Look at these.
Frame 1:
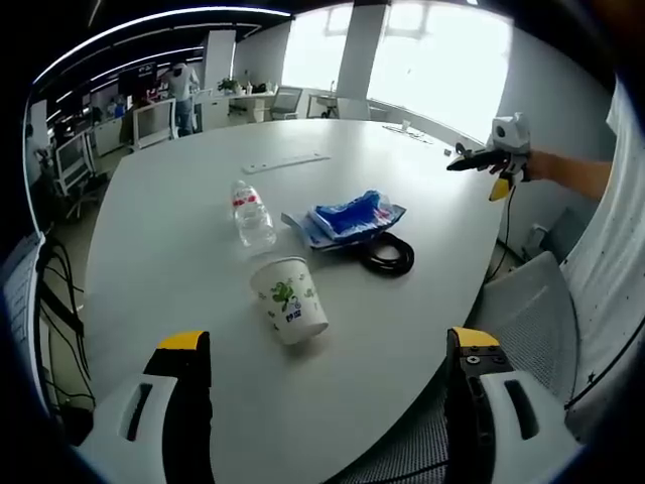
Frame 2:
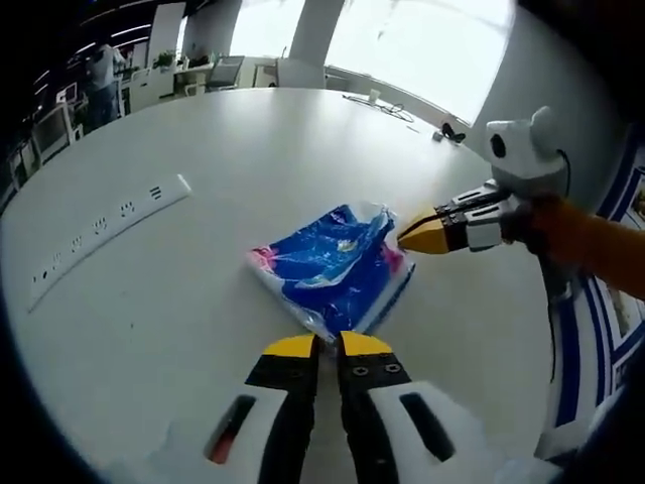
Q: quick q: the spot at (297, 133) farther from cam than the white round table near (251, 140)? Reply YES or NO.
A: YES
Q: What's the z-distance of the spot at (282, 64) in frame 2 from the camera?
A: 82.6 centimeters
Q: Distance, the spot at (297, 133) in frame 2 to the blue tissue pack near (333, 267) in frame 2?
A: 32.6 centimeters
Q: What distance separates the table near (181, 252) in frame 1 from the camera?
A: 28.2 centimeters
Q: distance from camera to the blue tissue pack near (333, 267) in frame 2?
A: 15.4 centimeters
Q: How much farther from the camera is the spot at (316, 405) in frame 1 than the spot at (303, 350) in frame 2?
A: 7.7 centimeters
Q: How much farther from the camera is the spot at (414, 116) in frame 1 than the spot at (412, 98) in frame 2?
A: 57.0 centimeters
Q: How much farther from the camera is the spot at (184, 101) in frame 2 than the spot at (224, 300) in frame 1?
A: 21.3 centimeters
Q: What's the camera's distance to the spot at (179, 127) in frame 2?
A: 30.8 centimeters
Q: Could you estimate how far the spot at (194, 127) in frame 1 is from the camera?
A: 213.6 centimeters
